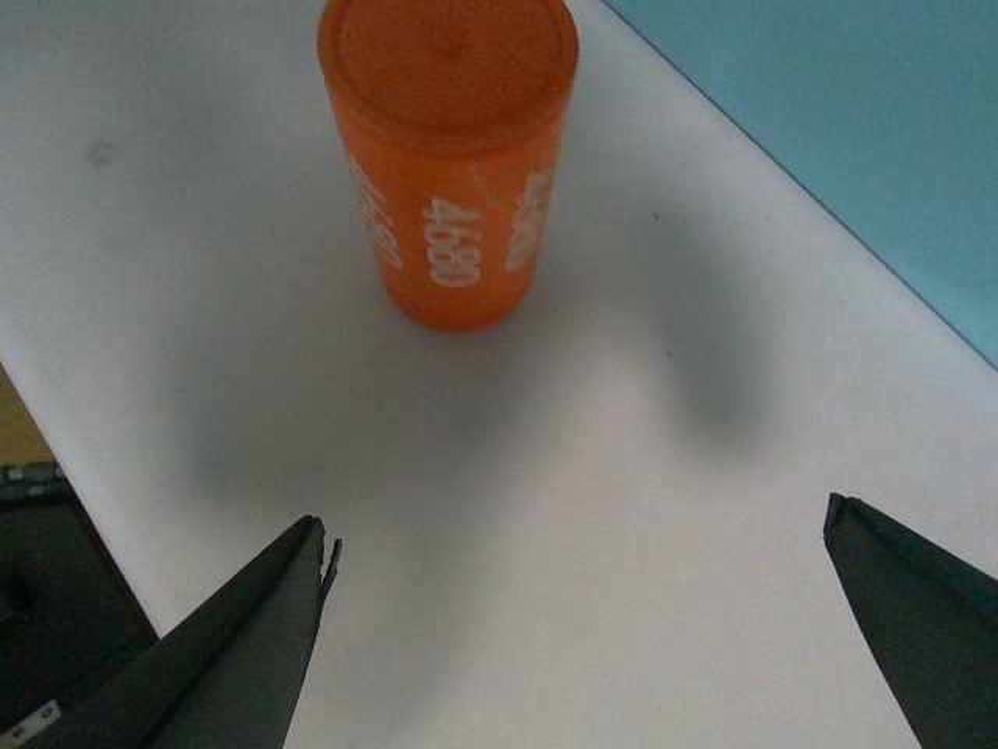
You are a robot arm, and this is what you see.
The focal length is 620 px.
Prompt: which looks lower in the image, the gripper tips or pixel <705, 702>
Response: pixel <705, 702>

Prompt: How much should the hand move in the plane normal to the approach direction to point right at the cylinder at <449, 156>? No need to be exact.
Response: 2 centimetres left; 5 centimetres up

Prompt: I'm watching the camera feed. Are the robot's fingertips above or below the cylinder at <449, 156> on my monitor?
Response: below

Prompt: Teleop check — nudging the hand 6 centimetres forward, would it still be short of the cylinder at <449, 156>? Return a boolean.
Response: false

